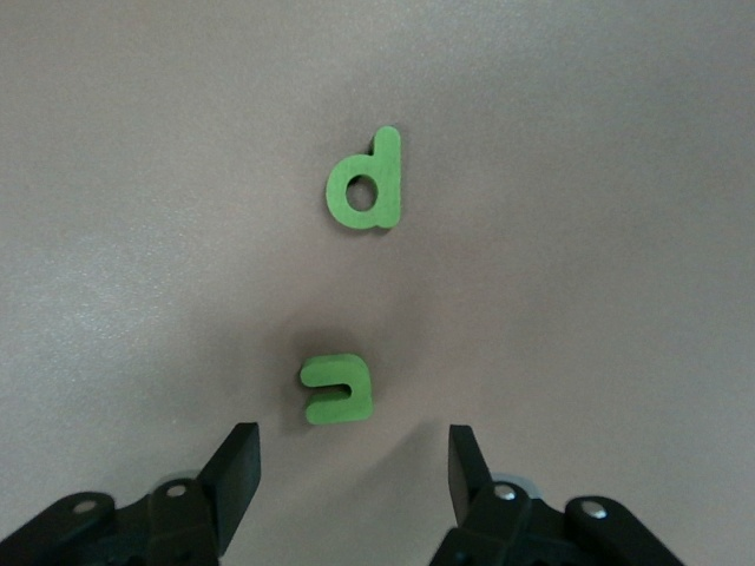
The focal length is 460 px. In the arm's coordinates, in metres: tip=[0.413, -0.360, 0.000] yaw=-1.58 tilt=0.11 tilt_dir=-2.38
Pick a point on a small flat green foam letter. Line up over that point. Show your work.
Small flat green foam letter: at (359, 389)
Going straight down, the gripper lands at: (352, 446)
Error right in the picture ≈ 0.003 m
Error up in the picture ≈ 0.026 m
Picture right, in the arm's axes = (cos(yaw), sin(yaw)) = (cos(-1.58), sin(-1.58)) = (-0.009, -1.000)
Picture up, in the arm's axes = (-sin(yaw), cos(yaw)) = (1.000, -0.009)
Move = error right × picture right + error up × picture up = 0.003 × (-0.009, -1.000) + 0.026 × (1.000, -0.009) = (0.026, -0.003) m
New position = tip + move = (0.413, -0.360) + (0.026, -0.003) = (0.439, -0.363) m
Length of the move = √(0.026² + (-0.003)²) = 0.026 m
Lined up before the move (within 0.02 m)? 0.026 ≥ 0.02, so no
